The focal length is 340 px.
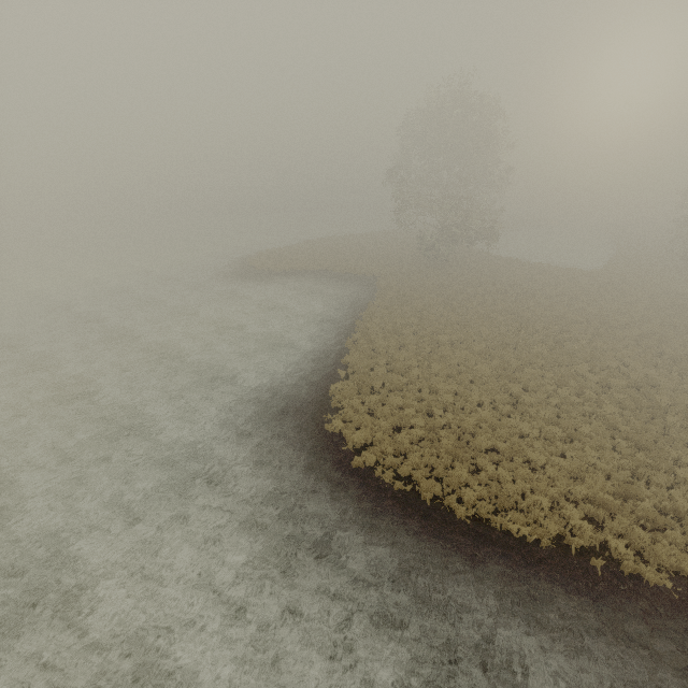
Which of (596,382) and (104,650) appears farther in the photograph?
(596,382)

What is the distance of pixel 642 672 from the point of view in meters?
8.26

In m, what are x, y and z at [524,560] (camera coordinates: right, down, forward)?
(5.50, 6.62, 10.52)

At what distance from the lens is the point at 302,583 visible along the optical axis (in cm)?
1008

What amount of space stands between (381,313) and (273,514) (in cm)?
1847

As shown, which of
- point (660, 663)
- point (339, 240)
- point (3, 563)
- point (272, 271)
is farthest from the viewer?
point (339, 240)

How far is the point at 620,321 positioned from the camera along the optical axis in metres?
25.7

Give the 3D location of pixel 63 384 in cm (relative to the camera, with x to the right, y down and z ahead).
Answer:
(-1571, 226, 1930)

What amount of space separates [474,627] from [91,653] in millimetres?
9864

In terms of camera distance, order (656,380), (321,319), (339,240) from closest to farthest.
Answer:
(656,380), (321,319), (339,240)

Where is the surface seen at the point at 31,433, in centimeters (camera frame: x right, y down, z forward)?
(-1436, 413, 1582)

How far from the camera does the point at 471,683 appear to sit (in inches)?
320

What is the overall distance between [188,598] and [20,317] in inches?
1157

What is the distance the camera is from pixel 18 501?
41.5 feet

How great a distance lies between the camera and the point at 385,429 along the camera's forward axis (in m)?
15.4

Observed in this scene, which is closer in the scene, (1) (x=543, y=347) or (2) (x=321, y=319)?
(1) (x=543, y=347)

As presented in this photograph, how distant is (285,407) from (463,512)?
9240 millimetres
